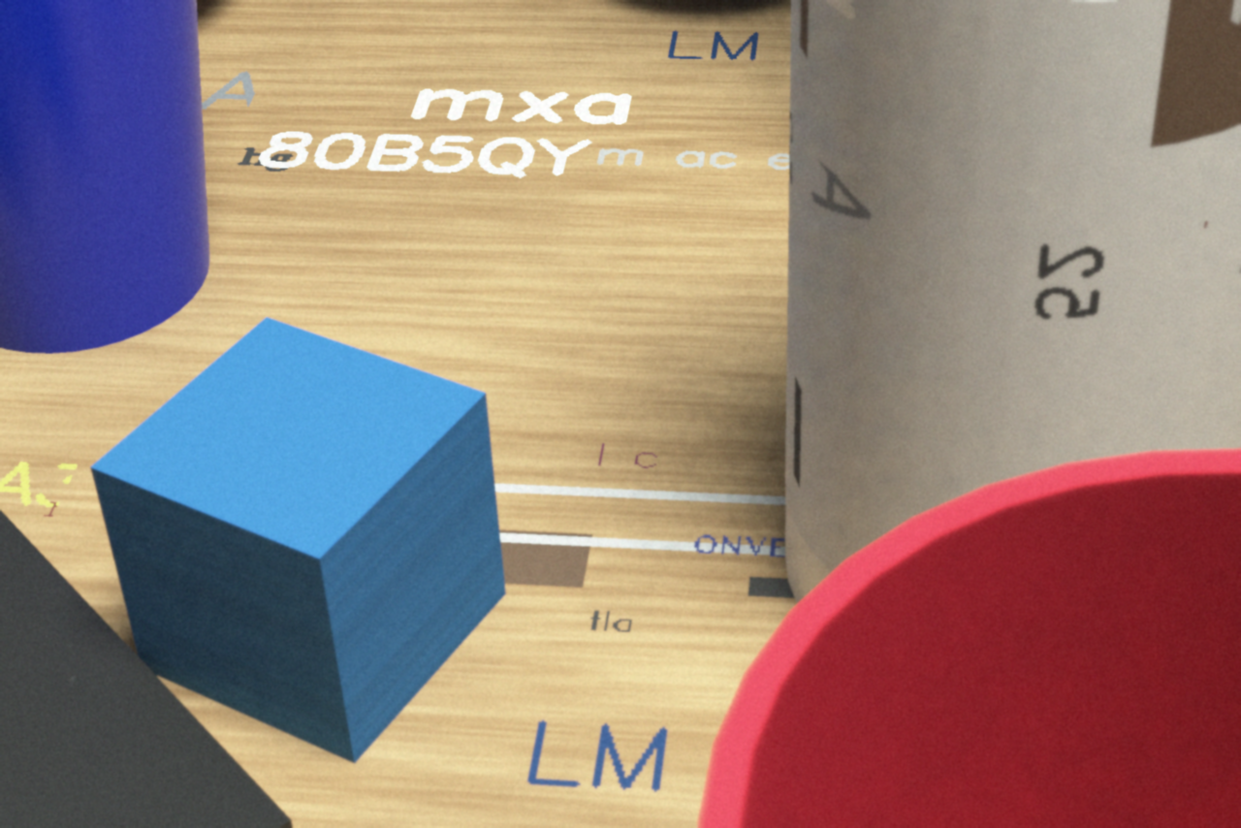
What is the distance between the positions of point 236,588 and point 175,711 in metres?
0.03

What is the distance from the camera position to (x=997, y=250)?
258mm

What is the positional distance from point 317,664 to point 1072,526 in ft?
0.45

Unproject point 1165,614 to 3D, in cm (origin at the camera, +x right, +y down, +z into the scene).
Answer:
(5.0, 1.8, 19.6)

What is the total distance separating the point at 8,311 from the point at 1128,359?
0.20 metres

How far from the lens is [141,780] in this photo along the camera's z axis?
0.972 ft

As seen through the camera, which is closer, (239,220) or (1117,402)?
(1117,402)

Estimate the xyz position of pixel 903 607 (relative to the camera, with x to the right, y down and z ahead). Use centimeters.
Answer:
(2.4, 1.6, 18.2)

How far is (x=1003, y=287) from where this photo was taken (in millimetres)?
261

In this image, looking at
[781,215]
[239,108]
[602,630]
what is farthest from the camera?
[239,108]

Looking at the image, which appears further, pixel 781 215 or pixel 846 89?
pixel 781 215

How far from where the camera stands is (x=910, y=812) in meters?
0.20

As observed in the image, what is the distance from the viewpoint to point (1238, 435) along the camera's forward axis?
291mm

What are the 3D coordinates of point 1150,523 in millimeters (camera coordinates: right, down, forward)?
(46, 10, 189)

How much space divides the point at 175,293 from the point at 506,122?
0.09 meters

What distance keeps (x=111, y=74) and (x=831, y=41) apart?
14.1cm

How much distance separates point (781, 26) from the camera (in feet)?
1.53

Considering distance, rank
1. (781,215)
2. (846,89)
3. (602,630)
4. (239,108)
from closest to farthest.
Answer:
(846,89), (602,630), (781,215), (239,108)

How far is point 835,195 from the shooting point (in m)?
0.27

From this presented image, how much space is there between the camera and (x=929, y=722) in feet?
0.64

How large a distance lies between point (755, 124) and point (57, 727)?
0.645 feet

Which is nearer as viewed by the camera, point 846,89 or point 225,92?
point 846,89

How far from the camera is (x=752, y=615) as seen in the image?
32.4 centimetres
